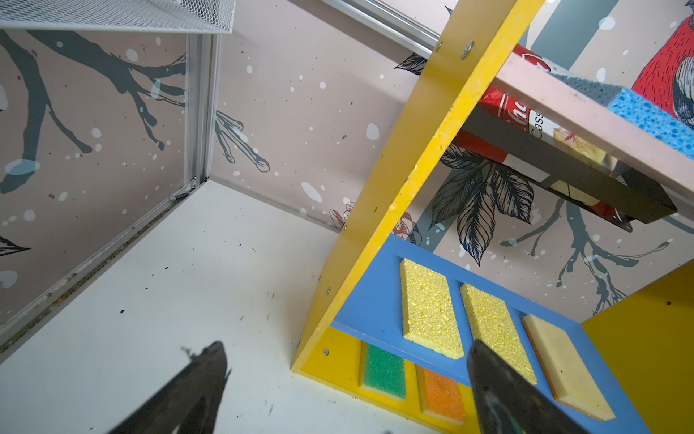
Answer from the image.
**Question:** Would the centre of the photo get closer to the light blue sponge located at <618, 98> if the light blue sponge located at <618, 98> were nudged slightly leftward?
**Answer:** yes

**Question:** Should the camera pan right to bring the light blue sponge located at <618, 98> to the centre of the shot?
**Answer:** yes

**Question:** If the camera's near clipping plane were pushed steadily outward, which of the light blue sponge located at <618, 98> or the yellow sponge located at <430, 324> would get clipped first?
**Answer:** the light blue sponge

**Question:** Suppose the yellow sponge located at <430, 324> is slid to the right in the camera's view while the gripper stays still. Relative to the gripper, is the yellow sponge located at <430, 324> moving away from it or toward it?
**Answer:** away from it

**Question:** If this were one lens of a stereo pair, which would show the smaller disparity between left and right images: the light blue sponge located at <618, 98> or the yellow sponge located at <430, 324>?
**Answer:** the yellow sponge

